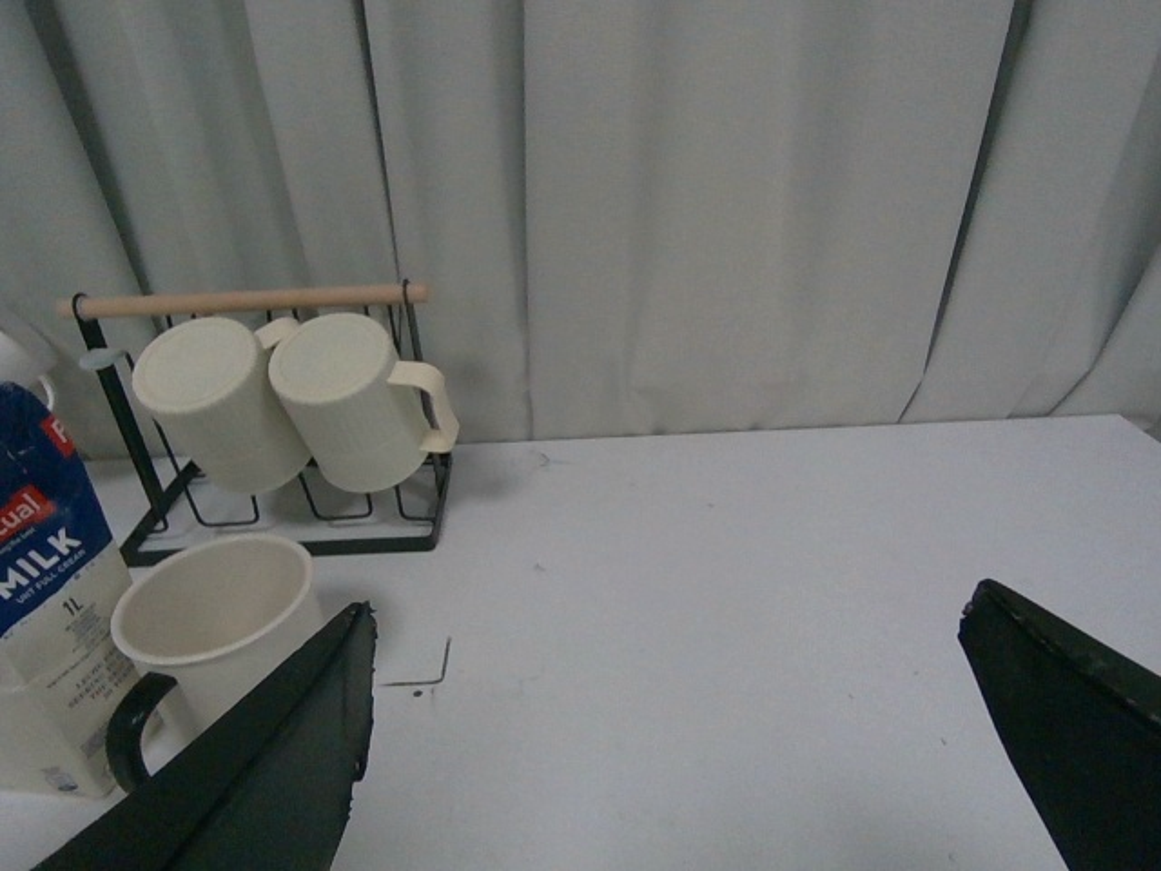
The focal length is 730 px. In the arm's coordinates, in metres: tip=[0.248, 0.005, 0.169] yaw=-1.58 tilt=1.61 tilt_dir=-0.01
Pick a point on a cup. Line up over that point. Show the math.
Cup: pixel (340, 380)
Spot straight below the gripper: below the image
Offset right in the image ~ -0.154 m
Offset up in the image ~ 0.312 m
Image right, in the arm's axes = (cos(yaw), sin(yaw)) = (cos(-1.58), sin(-1.58)) = (-0.009, -1.000)
Image up, in the arm's axes = (-sin(yaw), cos(yaw)) = (1.000, -0.009)
Move = offset right * image right + offset up * image up = -0.154 * (-0.009, -1.000) + 0.312 * (1.000, -0.009) = (0.313, 0.151) m
Goal = tip + move = (0.248, 0.005) + (0.313, 0.151) = (0.561, 0.156) m
Distance to move = sqrt(0.313**2 + 0.151**2) = 0.348 m
Lined up already (within 0.02 m)? 0.348 >= 0.02, so no
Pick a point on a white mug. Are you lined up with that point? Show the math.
White mug: pixel (200, 376)
Spot straight below the gripper: below the image
Offset right in the image ~ -0.236 m
Offset up in the image ~ 0.312 m
Image right, in the arm's axes = (cos(yaw), sin(yaw)) = (cos(-1.58), sin(-1.58)) = (-0.009, -1.000)
Image up, in the arm's axes = (-sin(yaw), cos(yaw)) = (1.000, -0.009)
Move = offset right * image right + offset up * image up = -0.236 * (-0.009, -1.000) + 0.312 * (1.000, -0.009) = (0.314, 0.233) m
Goal = tip + move = (0.248, 0.005) + (0.314, 0.233) = (0.562, 0.238) m
Distance to move = sqrt(0.314**2 + 0.233**2) = 0.391 m
Lined up (within 0.02 m)? 0.391 >= 0.02, so no
